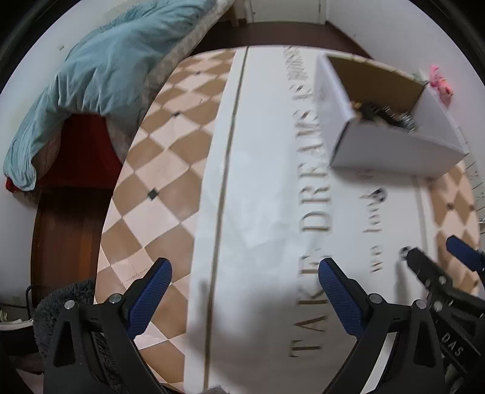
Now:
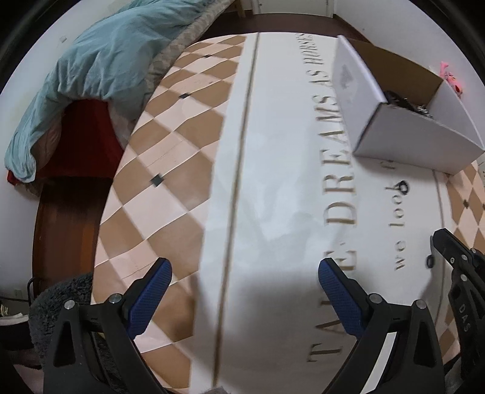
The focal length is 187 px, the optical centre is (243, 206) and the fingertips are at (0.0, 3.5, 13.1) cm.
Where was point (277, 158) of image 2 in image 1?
[258, 174]
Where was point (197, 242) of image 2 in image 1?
[188, 250]
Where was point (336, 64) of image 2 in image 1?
[317, 79]
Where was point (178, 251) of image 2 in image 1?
[172, 257]
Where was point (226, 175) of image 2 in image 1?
[213, 190]
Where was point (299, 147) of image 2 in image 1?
[279, 162]
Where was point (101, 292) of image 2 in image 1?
[102, 294]
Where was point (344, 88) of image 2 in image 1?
[323, 103]
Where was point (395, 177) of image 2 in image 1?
[372, 185]
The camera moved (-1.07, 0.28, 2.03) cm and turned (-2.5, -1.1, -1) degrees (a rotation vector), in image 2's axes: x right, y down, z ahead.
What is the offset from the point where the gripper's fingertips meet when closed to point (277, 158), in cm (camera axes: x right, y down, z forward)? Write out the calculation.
In image 1: (258, 174)
Lens distortion: small
Without the rotation = (258, 174) rotated by (2.5, 1.1, 1) degrees = (262, 166)
Disparity in x = 262 - 277 = -15 px
Pixels from centre = 262 - 243 = 19 px
Depth = (focal length × move right - pixels from centre × move ahead) / disparity = (187 × (-1.07) - 19 × 2.03) / (-15) = (-200.09 - 38.57) / (-15) = -238.66 / (-15) = 15.9 cm
Right of the camera ≈ 3.0 cm
Down from the camera ≈ -4.2 cm
Offset = (right, down, depth) - fingertips = (3.0, -4.2, 15.9) - (0.0, 3.5, 13.1) = (3.0, -7.7, 2.8) cm
Would closing now pinch that exact spot? no
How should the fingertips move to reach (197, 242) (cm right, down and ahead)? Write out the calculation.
In image 1: (188, 250)
Lens distortion: small
Without the rotation = (188, 250) rotated by (2.5, 1.1, 1) degrees = (192, 240)
Disparity in x = 192 - 197 = -5 px, too small to triangulate
Estimated depth ≈ 14.6 cm
Right of the camera ≈ -3.8 cm
Down from the camera ≈ 3.0 cm
Offset = (right, down, depth) - fingertips = (-3.8, 3.0, 14.6) - (0.0, 3.5, 13.1) = (-3.8, -0.5, 1.5) cm
Would closing now pinch that exact spot? no
